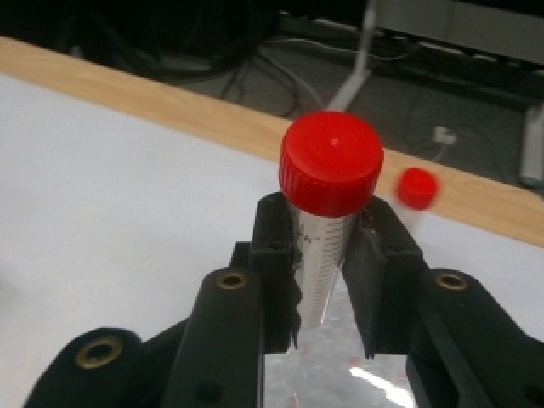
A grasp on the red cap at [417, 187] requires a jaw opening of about 0.02 m.
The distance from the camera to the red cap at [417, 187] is 0.18 m.
